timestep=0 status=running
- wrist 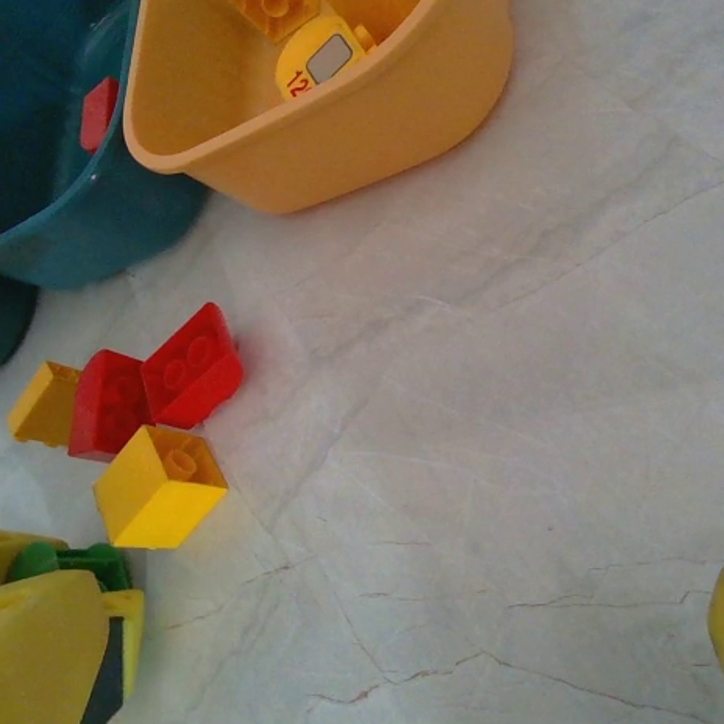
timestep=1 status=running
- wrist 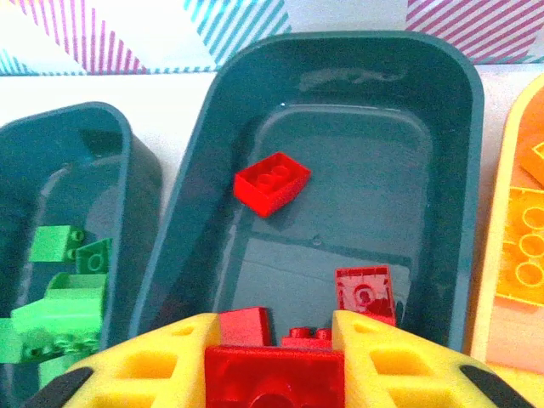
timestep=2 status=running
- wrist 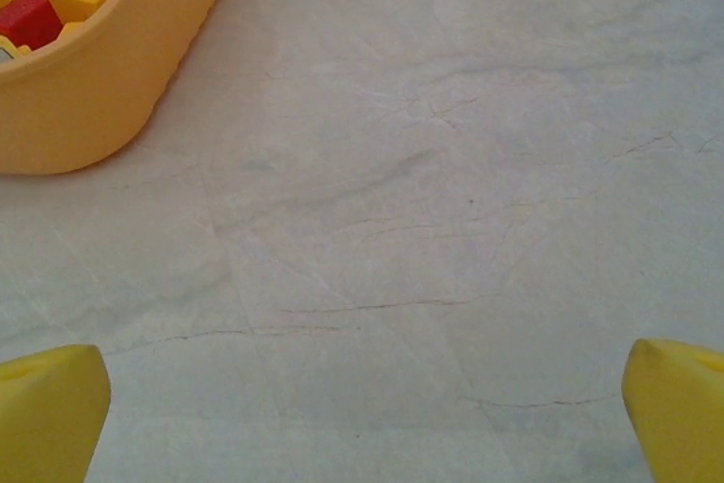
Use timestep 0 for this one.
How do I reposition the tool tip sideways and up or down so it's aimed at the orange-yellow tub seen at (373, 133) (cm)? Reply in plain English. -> Translate 1.0 centimeters to the left and 5.1 centimeters up.
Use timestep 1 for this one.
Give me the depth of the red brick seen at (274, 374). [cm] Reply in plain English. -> It's 7.0 centimeters away.
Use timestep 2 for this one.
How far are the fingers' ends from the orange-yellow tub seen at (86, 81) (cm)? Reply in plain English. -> Estimated at 15.9 centimeters.
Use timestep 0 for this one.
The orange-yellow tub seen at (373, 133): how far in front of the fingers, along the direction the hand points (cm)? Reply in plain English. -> 16.5 centimeters more.
